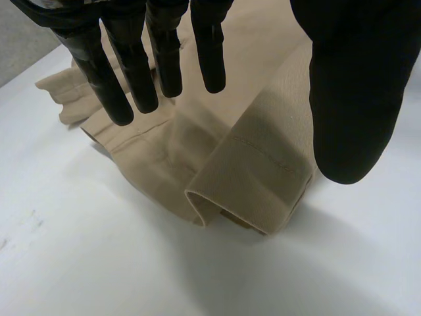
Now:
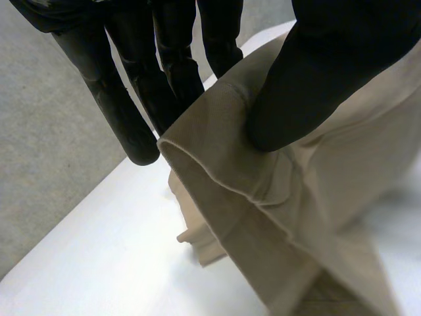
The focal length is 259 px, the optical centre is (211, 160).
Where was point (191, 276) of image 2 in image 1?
[75, 167]
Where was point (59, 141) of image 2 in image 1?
out of view
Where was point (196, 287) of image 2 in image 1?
[78, 177]
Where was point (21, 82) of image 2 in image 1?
out of view
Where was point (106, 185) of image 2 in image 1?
[8, 89]
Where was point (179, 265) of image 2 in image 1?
[65, 158]
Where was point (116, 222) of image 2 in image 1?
[8, 123]
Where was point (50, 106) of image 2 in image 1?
out of view
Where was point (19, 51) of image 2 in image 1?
out of view
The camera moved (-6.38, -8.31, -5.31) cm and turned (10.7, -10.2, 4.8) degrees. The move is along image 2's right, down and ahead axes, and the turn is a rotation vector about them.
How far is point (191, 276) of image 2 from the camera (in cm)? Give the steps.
In image 1: (75, 167)
Lens distortion: small
Corrected for the turn = (75, 167) rotated by (-10.7, 10.2, -4.8) degrees = (130, 223)
Disparity in x = 130 - 191 = -61 px
Pixels from centre = 130 - 211 = -81 px
Depth = (focal length * move right - pixels from centre * move ahead) / disparity = (259 * (-6.38) - (-81) * (-5.31)) / (-61) = (-1652.42 - 430.11) / (-61) = -2082.53 / (-61) = 34.1 cm
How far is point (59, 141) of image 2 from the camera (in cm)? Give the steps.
In image 1: out of view, so can't triangulate
Estimated depth ~ 71.9 cm
